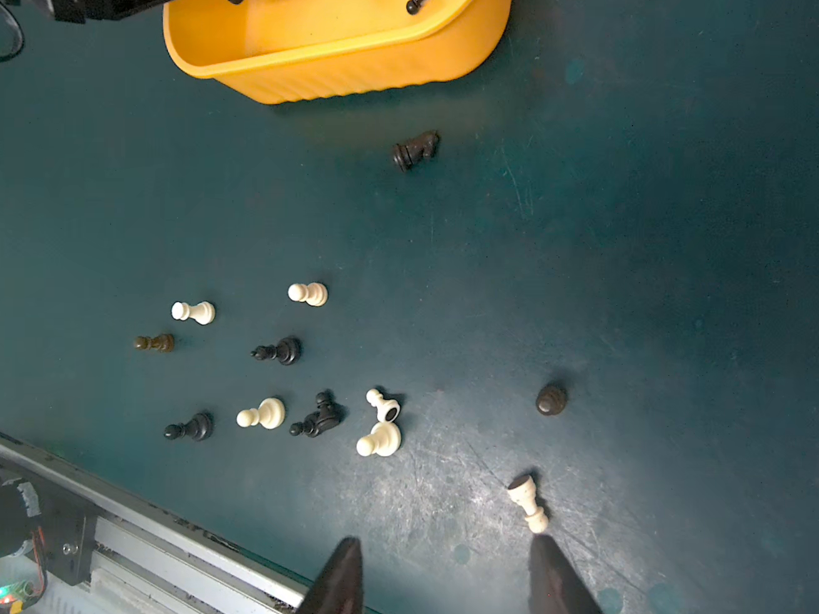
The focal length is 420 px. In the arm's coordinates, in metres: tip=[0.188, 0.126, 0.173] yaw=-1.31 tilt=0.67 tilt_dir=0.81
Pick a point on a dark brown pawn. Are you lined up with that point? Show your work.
Dark brown pawn: at (164, 341)
Spot straight below the gripper: (542, 446)
Error right in the image ~ -0.319 m
Error up in the image ~ 0.062 m
Image right, in the arm's axes = (cos(yaw), sin(yaw)) = (cos(-1.31), sin(-1.31)) = (0.258, -0.966)
Image up, in the arm's axes = (-sin(yaw), cos(yaw)) = (0.966, 0.258)
Move = error right * image right + error up * image up = -0.319 * (0.258, -0.966) + 0.062 * (0.966, 0.258) = (-0.022, 0.324) m
New position = tip + move = (0.188, 0.126) + (-0.022, 0.324) = (0.166, 0.450) m
Length of the move = sqrt((-0.022)**2 + 0.324**2) = 0.325 m
Lined up (within 0.02 m)? 0.325 >= 0.02, so no
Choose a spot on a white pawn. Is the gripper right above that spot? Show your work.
White pawn: at (314, 294)
Spot straight below the gripper: (542, 446)
Error right in the image ~ -0.160 m
Error up in the image ~ 0.092 m
Image right, in the arm's axes = (cos(yaw), sin(yaw)) = (cos(-1.31), sin(-1.31)) = (0.258, -0.966)
Image up, in the arm's axes = (-sin(yaw), cos(yaw)) = (0.966, 0.258)
Move = error right * image right + error up * image up = -0.160 * (0.258, -0.966) + 0.092 * (0.966, 0.258) = (0.048, 0.178) m
New position = tip + move = (0.188, 0.126) + (0.048, 0.178) = (0.236, 0.304) m
Length of the move = sqrt(0.048**2 + 0.178**2) = 0.184 m
Lined up (within 0.02 m)? 0.184 >= 0.02, so no
